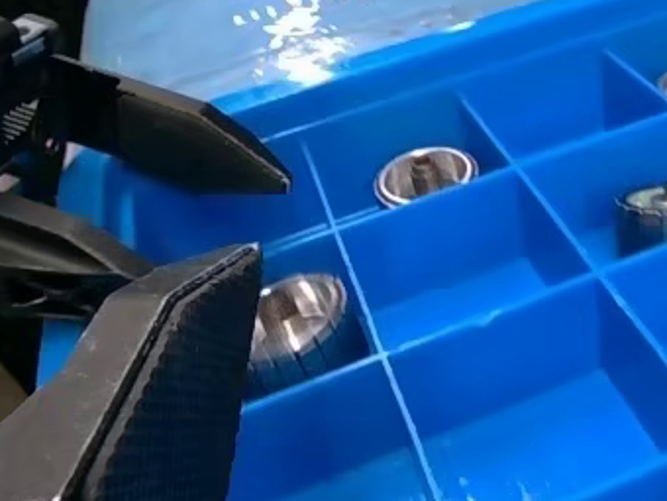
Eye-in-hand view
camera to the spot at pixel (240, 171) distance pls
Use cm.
About 22.8cm from the camera.
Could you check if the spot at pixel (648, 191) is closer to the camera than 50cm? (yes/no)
yes
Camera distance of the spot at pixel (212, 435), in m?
Roughly 0.086m from the viewpoint.
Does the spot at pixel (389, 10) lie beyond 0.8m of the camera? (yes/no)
no
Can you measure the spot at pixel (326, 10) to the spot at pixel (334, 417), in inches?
~12.6in
